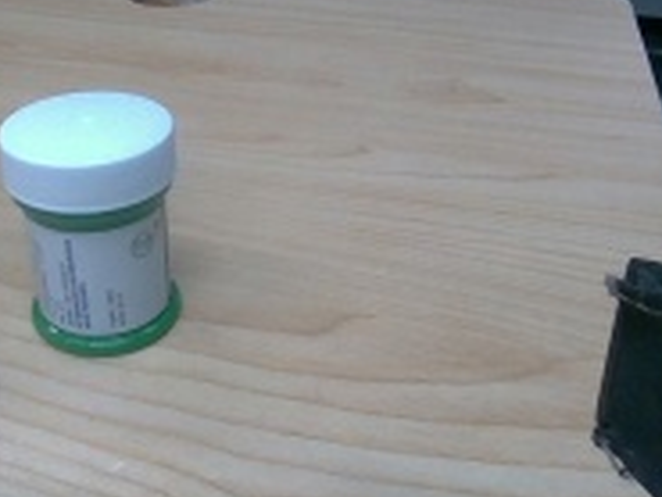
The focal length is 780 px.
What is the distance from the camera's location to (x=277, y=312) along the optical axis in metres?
0.207

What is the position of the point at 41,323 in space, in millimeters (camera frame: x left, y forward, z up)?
(74, 190, -19)

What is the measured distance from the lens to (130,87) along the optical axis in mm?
327

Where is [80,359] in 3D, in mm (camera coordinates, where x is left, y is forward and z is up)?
(62, 186, -27)

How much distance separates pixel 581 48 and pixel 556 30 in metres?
0.027

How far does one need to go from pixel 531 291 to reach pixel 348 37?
0.211m

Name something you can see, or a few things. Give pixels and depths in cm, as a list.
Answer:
- small white-capped green-based jar (91, 223): 16.7 cm

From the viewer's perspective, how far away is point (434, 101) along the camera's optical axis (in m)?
0.331

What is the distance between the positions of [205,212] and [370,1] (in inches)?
9.48

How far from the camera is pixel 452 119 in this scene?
1.036ft

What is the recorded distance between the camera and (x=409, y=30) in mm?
403

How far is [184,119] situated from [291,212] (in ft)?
0.262

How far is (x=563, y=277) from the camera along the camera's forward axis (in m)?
0.232

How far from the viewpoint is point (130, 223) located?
17.3 centimetres

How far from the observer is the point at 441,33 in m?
0.402

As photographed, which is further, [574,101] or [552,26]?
[552,26]

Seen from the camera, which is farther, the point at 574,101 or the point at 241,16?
the point at 241,16

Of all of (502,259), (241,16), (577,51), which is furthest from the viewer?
(241,16)
